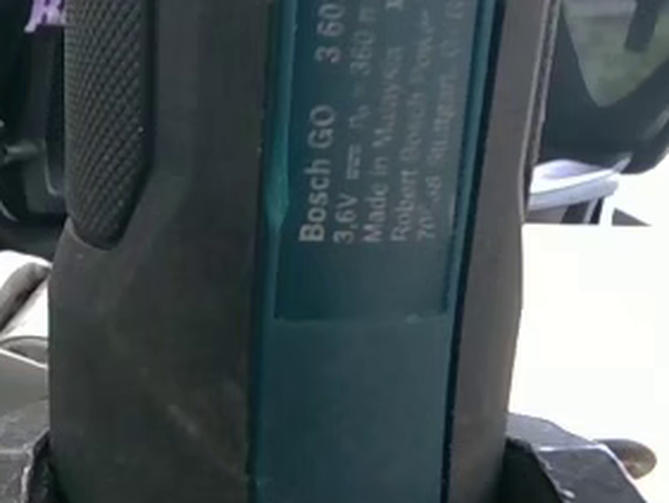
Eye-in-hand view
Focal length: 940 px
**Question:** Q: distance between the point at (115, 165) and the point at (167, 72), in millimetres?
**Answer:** 8 mm.

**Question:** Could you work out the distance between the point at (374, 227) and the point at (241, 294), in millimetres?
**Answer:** 10 mm.

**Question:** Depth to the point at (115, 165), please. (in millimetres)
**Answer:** 64 mm.

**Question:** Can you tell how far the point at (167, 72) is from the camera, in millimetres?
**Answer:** 62 mm.

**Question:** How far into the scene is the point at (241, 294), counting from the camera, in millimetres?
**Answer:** 63 mm.

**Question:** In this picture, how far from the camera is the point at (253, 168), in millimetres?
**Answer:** 61 mm.

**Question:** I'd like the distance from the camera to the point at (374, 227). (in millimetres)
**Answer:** 63 mm.

